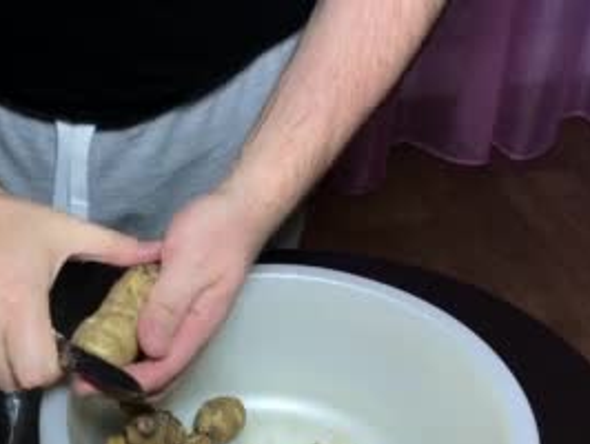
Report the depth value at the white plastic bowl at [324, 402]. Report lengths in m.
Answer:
1.45 m
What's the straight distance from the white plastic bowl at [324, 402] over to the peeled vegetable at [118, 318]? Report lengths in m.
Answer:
0.24 m
